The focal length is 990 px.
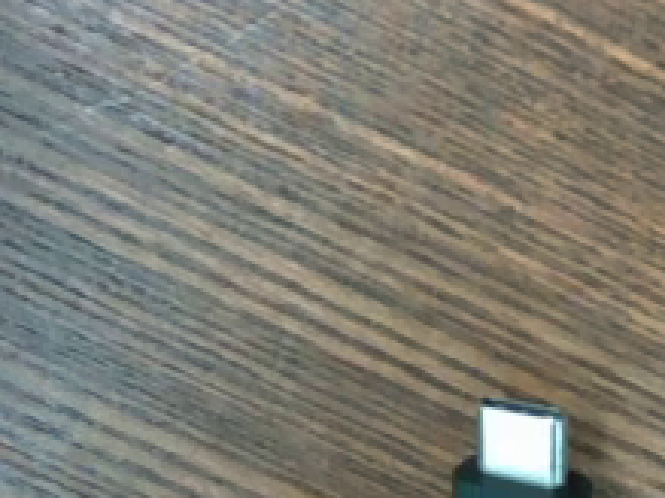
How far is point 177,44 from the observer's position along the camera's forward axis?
8.6 cm

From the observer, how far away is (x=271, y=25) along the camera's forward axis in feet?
0.273

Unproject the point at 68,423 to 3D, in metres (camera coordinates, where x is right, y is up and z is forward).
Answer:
(-0.024, -0.016, 0.096)

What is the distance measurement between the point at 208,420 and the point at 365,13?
39 mm

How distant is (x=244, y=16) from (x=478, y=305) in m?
0.030

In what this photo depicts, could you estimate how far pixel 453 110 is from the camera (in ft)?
0.267

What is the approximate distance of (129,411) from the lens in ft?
0.309

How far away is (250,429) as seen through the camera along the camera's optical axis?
9.2cm

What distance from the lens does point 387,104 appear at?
83mm

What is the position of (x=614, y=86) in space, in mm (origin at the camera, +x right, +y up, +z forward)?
(23, 13, 78)

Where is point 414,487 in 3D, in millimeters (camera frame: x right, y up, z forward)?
(8, -22, 90)

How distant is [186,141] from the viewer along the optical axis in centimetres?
8.7

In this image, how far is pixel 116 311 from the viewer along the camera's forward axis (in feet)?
0.303

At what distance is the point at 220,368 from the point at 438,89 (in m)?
0.032

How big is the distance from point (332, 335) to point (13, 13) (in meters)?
0.037

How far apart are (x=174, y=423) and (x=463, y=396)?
0.088 ft

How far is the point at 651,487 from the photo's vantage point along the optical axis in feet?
0.278
